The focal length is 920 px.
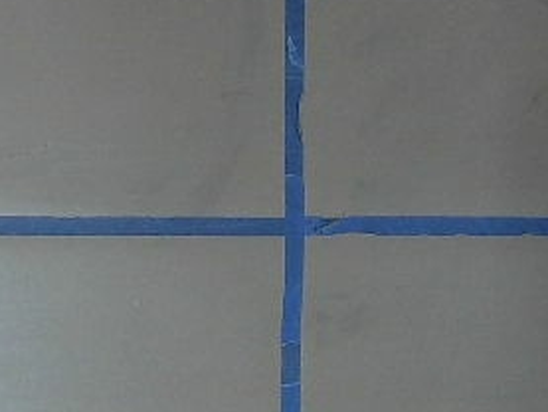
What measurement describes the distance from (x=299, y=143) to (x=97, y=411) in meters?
0.177

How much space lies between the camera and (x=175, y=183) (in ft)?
1.568

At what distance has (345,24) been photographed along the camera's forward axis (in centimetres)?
48.3

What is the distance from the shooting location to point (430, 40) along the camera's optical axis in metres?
0.488

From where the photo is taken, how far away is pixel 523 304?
1.638 feet

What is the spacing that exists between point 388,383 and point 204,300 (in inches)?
4.23

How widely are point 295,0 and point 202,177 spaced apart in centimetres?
10.2

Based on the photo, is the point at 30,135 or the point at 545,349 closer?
the point at 30,135

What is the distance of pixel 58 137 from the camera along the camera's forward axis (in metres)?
0.471

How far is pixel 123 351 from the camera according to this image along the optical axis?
18.88 inches

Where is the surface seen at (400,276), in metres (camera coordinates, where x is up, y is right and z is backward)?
(-0.037, 0.066, -0.492)

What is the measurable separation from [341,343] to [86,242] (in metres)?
0.145

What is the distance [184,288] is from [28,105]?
125mm

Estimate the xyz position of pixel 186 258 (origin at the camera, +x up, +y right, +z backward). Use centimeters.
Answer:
(-2.8, -4.6, -48.1)

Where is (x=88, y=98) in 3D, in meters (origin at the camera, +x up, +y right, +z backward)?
(0.056, -0.096, -0.471)

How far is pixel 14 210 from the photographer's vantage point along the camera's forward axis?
470 millimetres

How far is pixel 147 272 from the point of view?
47.9cm

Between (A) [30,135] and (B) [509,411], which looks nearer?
(A) [30,135]

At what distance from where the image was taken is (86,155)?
47.3cm

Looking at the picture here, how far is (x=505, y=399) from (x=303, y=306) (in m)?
0.119
